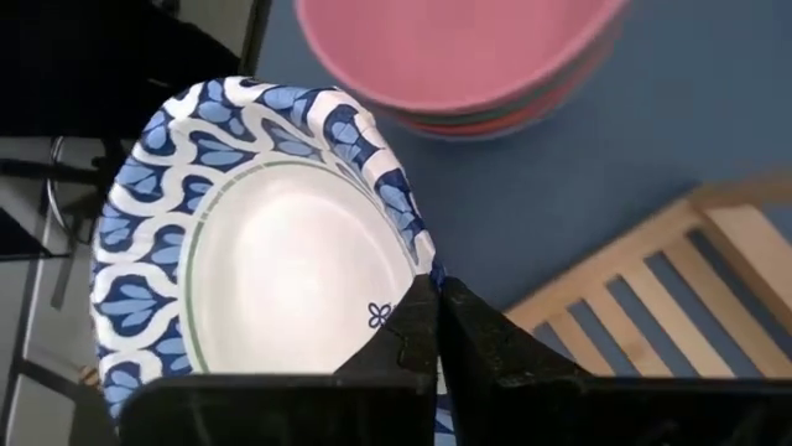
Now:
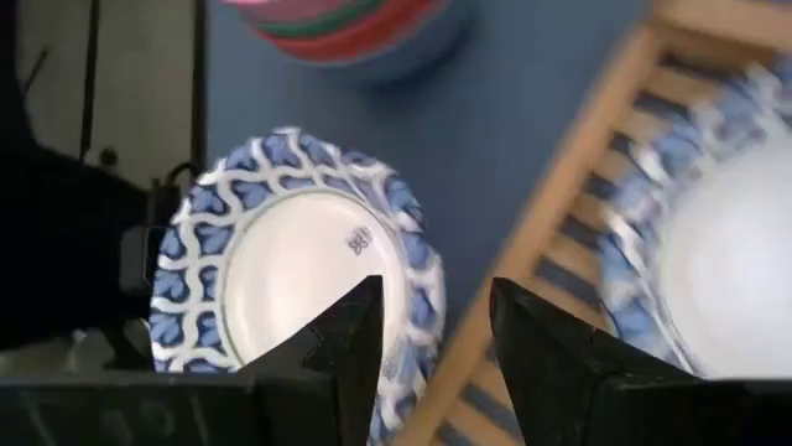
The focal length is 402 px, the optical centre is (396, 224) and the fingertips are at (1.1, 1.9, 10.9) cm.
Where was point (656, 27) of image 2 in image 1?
[694, 207]
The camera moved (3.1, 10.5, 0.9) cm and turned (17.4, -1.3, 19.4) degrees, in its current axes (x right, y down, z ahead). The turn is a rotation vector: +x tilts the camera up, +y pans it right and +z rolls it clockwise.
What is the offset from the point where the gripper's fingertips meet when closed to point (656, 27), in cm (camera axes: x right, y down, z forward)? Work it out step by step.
In image 1: (694, 207)
Lens distortion: small
With the camera's turn undone = (694, 207) rotated by (-17.4, 1.3, -19.4) degrees = (704, 227)
Shift in y = 227 - 27 = 200 px
Pixels from centre = 227 - 224 = 3 px
Depth = (focal length * move down - pixels from centre * move ahead) / shift = (402 * 10.5 - 3 * 0.9) / 200 = (4221 - 2.7) / 200 = 4218.3 / 200 = 21.1 cm
Right of the camera ~ 13.8 cm
Down from the camera ~ -10.5 cm
From the fingertips = (right, down, depth) - fingertips = (13.8, -10.5, 21.1) - (1.1, 1.9, 10.9) = (12.7, -12.4, 10.2) cm
Between the fingers? no
